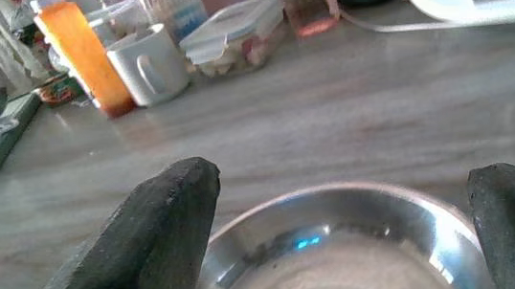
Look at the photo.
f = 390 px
the white mug located at 153,67 breadth:
8.2 centimeters
the orange squeeze bottle located at 81,50 z-depth:
49.8 centimeters
the orange squeeze bottle located at 81,50 to the white mug located at 153,67 straight line:
9.7 centimeters
